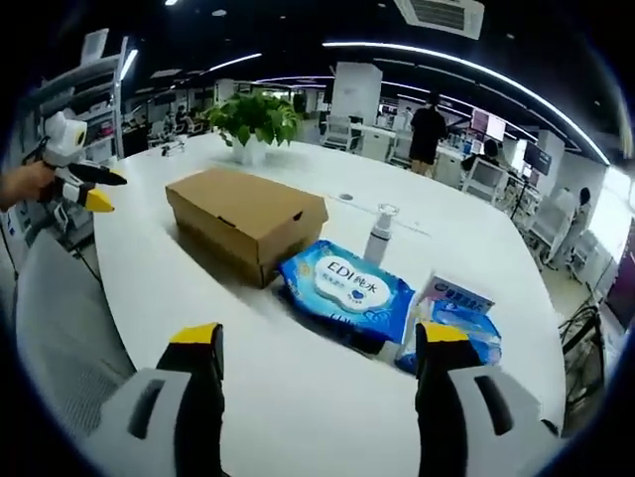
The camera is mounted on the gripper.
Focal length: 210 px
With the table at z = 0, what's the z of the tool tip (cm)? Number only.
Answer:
12.1
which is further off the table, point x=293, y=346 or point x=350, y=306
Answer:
point x=350, y=306
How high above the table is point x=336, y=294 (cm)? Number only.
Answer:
3.6
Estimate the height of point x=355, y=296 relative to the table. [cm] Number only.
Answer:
3.6
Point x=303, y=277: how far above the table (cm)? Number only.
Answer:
3.3
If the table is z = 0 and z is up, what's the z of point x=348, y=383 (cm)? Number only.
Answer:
0.0
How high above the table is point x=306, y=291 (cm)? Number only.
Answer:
3.1
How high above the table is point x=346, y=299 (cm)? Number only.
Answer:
3.6
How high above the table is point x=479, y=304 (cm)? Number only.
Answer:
5.1
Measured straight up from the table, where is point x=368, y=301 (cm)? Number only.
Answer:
3.5
